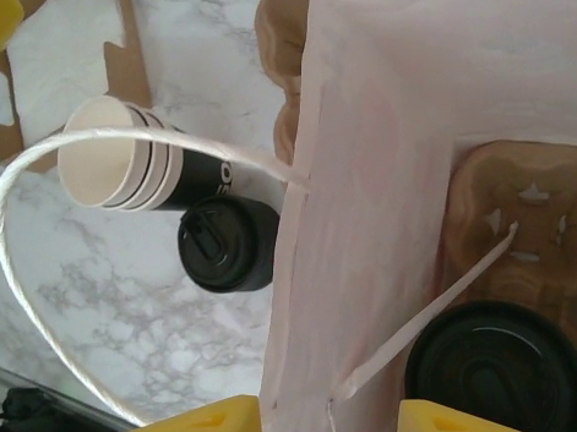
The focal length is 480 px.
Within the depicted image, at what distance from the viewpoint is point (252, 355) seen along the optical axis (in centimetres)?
46.2

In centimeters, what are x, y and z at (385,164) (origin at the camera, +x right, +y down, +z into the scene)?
(4.6, -2.4, 22.5)

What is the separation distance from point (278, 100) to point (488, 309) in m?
0.310

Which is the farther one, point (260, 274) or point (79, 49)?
point (79, 49)

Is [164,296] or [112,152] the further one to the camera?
[164,296]

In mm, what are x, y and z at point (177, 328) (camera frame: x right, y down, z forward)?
(-117, 119, 513)

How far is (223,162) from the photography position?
0.470 m

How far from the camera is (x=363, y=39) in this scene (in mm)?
180

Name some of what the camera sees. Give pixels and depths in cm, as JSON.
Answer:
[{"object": "takeout coffee", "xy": [499, 366], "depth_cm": 22.3}, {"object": "cardboard carrier", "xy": [529, 200], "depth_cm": 34.7}]

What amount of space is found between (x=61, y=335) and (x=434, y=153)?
0.513m

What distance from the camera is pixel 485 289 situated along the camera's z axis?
323mm

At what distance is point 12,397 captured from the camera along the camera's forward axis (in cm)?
61.2

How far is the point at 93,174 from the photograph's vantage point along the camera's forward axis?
386 mm

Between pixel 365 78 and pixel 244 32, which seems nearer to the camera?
pixel 365 78

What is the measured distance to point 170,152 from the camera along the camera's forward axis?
39.6 centimetres

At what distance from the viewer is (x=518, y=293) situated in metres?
0.311

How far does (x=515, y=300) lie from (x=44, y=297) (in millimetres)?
559

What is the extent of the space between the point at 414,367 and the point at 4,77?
71.6 centimetres
